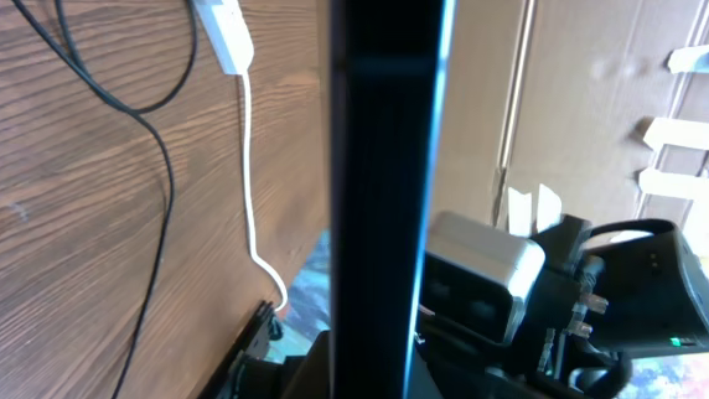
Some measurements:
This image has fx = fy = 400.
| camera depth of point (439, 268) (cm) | 15 |
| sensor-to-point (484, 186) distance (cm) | 98 |
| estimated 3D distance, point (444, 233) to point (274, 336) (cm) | 65 |
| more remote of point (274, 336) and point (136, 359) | point (274, 336) |
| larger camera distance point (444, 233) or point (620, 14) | point (620, 14) |
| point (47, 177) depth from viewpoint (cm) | 31 |
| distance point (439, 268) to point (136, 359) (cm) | 41 |
